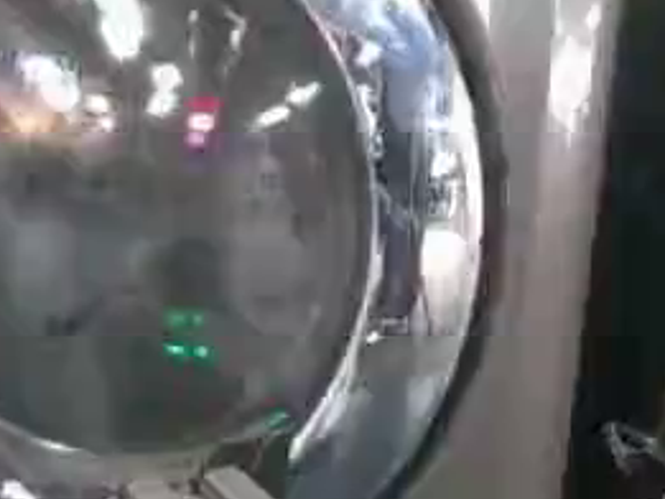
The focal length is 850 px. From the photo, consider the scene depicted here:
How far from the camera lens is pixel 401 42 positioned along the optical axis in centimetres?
53.1

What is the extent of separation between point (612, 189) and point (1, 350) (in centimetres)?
46.9

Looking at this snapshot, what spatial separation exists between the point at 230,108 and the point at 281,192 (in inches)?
2.68

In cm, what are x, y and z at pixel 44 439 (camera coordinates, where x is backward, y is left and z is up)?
(-65.6, 21.4, -14.2)

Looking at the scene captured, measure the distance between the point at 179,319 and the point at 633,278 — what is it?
0.332 meters

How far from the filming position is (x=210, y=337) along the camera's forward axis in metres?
0.619

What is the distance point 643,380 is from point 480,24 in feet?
0.922

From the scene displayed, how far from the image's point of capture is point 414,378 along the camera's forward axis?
0.565m

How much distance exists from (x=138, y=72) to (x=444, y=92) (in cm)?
21.8

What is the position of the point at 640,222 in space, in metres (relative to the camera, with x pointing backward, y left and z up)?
(-0.594, -0.224, 0.019)

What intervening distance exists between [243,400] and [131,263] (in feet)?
0.419

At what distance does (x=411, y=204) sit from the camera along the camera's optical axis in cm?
54.9

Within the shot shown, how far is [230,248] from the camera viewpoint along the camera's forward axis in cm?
60.7

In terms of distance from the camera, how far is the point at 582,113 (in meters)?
0.563

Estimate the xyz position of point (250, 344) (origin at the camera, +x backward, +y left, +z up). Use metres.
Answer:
(-0.612, 0.056, -0.068)

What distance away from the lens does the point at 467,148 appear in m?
0.542

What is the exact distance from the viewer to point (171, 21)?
0.593 metres

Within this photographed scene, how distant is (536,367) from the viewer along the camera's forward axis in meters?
0.571
